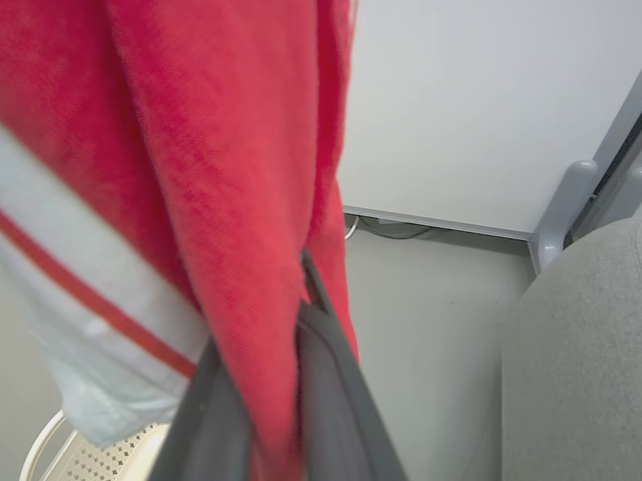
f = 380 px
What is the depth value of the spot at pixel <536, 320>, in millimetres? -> About 427 millimetres.
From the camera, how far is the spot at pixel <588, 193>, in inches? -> Maybe 25.0 inches.
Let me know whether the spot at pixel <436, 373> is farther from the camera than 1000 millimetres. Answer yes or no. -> No
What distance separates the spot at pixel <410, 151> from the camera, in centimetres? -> Looks like 65.0 centimetres.
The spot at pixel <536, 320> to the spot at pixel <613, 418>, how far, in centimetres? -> roughly 16.2 centimetres
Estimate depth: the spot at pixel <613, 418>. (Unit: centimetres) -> I'd say 27.2 centimetres.
